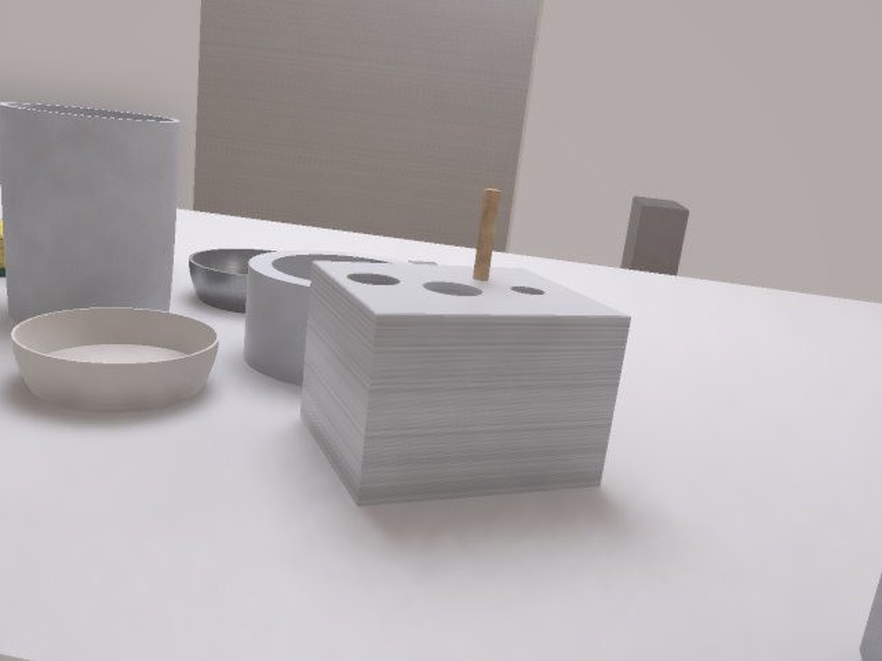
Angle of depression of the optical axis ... 15 degrees
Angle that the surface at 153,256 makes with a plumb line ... 2 degrees
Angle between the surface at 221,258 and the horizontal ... 82 degrees
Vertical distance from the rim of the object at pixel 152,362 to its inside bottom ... 0.017 m
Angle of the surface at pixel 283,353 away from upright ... 0 degrees
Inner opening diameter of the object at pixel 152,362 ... 0.083 m
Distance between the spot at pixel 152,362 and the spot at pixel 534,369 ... 0.151 m
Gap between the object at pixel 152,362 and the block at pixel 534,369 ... 0.043 m
